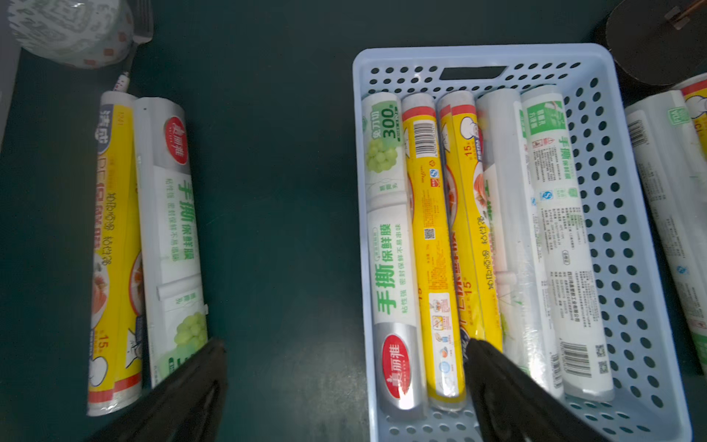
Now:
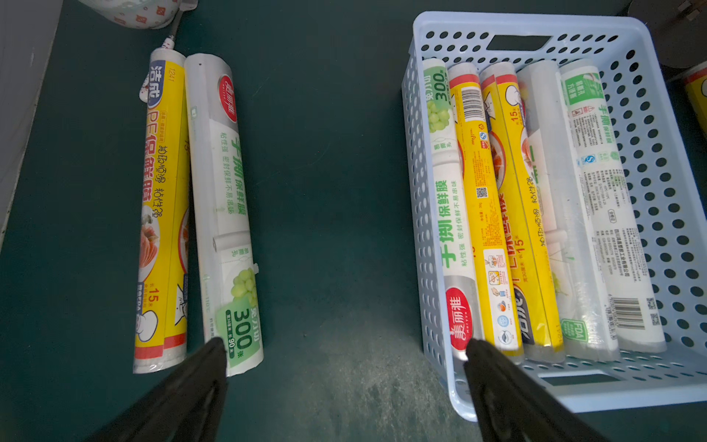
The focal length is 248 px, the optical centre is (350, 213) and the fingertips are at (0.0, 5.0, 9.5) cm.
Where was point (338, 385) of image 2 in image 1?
[287, 421]
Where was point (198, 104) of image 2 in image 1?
[143, 151]
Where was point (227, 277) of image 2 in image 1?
[170, 325]
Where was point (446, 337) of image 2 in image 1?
[373, 390]
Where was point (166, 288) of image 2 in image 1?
[116, 333]
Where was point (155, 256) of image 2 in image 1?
[104, 304]
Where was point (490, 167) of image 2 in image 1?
[440, 205]
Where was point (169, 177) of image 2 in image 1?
[118, 224]
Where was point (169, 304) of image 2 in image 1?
[119, 349]
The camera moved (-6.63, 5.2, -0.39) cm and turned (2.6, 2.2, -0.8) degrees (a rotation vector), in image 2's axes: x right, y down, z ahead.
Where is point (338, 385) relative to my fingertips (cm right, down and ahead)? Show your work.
Match in image 1: (287, 421)
Lens distortion: small
With the camera's turn undone = (287, 421) rotated by (-2.6, -2.2, 0.8) degrees = (271, 442)
Parallax in x = 271 - 338 = -67 px
Pixels from centre = 271 - 350 = -79 px
Depth = (focal length * move right - pixels from centre * move ahead) / parallax = (248 * (-6.63) - (-79) * (-0.39)) / (-67) = (-1644.24 - 30.81) / (-67) = -1675.05 / (-67) = 25.0 cm
Right of the camera ~ -1.2 cm
Down from the camera ~ 16.3 cm
Offset = (right, down, depth) - fingertips = (-1.2, 16.3, 25.0) - (0.0, 5.0, 9.5) = (-1.2, 11.3, 15.5) cm
If I closed now, would that point be between the fingertips? no
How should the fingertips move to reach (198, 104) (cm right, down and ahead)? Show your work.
Match in image 1: (143, 151)
Lens distortion: small
With the camera's turn undone = (143, 151) rotated by (-2.6, -2.2, 0.8) degrees = (130, 158)
Parallax in x = 130 - 198 = -68 px
Pixels from centre = 130 - 350 = -220 px
Depth = (focal length * move right - pixels from centre * move ahead) / parallax = (248 * (-6.63) - (-220) * (-0.39)) / (-68) = (-1644.24 - 85.8) / (-68) = -1730.04 / (-68) = 25.4 cm
Right of the camera ~ -15.6 cm
Down from the camera ~ -10.5 cm
Offset = (right, down, depth) - fingertips = (-15.6, -10.5, 25.4) - (0.0, 5.0, 9.5) = (-15.6, -15.5, 15.9) cm
If I closed now, would that point be between the fingertips? no
